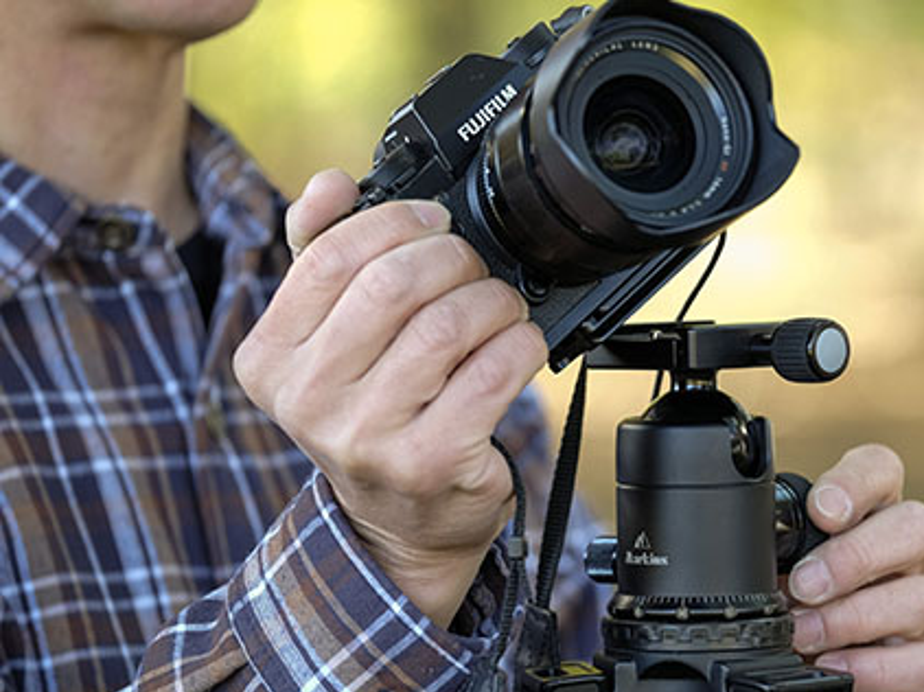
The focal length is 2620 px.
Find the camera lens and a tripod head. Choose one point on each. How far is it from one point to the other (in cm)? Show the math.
Camera lens: at (657, 123), depth ≈ 74.1 cm
Tripod head: at (706, 491), depth ≈ 76.2 cm
Gap in the image plane ≈ 10.6 cm
Depth gap = 76.2 − 74.1 = 2.1 cm
Total distance = √(gap in the image plane² + depth gap²) = √(10.6² + 2.1²) = 10.8 cm
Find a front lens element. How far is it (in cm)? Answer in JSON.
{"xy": [640, 134], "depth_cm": 74.0}
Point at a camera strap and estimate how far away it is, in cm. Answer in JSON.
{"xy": [550, 555], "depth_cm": 80.6}
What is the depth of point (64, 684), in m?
0.907
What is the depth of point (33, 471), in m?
0.920
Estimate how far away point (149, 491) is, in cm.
95.1
